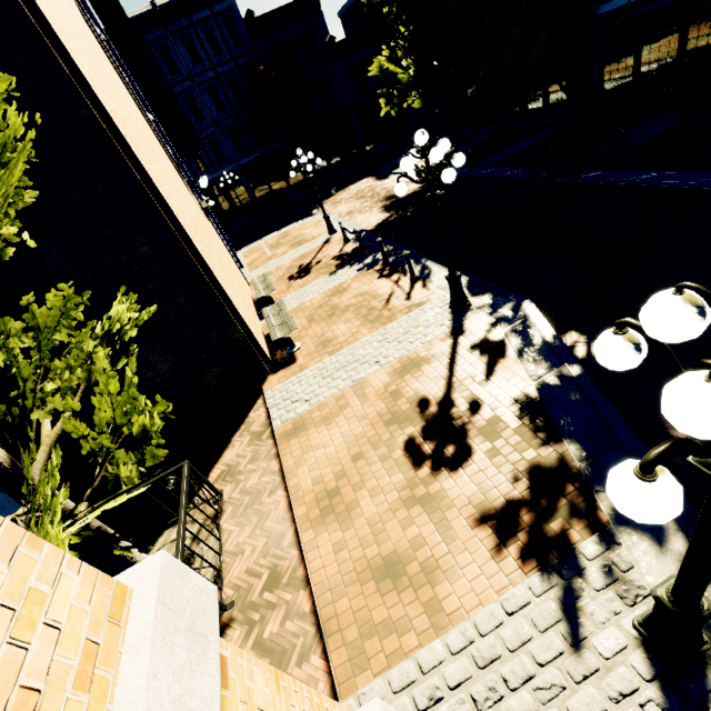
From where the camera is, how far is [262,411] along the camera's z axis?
320 inches

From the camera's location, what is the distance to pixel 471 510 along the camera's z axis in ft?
15.1

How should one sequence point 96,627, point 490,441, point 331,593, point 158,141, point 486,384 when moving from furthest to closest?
1. point 158,141
2. point 486,384
3. point 490,441
4. point 331,593
5. point 96,627

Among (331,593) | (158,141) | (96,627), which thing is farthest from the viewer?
(158,141)

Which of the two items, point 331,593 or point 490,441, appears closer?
point 331,593

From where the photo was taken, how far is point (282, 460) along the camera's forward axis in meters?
6.55

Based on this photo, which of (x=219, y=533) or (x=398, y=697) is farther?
(x=219, y=533)

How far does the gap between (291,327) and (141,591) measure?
8230 millimetres

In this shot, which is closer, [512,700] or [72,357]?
[512,700]

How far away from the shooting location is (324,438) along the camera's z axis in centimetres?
659

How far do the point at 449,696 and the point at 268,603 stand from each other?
250 cm

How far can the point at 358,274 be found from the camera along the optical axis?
468 inches

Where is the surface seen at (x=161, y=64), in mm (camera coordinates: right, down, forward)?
(-13565, -20328, 24875)

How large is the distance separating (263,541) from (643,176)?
42.8 ft

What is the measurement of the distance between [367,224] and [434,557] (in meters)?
14.6

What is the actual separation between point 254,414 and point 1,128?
6.07m

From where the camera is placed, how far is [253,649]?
14.5ft

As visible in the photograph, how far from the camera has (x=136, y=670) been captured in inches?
42.9

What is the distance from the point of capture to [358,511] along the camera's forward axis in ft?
17.0

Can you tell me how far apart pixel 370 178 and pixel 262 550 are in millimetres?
24186

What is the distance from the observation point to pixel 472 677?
3.39m

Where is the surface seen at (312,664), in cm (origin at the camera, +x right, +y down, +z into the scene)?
(-49, 353, 406)

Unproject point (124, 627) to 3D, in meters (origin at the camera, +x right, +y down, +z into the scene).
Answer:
(-0.78, 0.92, 1.21)
